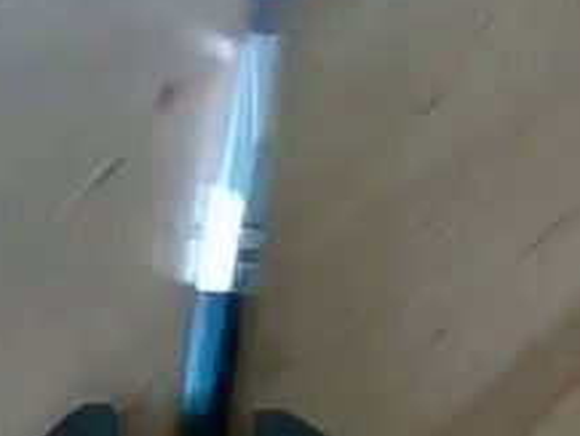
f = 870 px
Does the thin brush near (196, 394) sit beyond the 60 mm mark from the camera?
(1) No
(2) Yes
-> (2) Yes
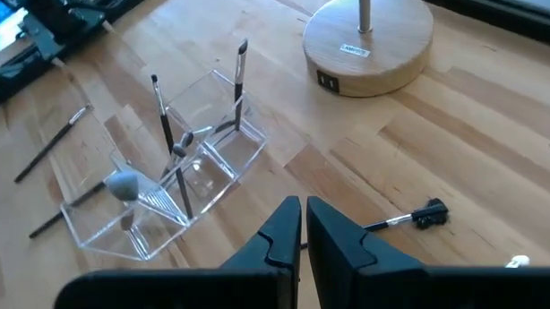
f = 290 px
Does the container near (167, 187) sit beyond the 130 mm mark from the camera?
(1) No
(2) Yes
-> (2) Yes
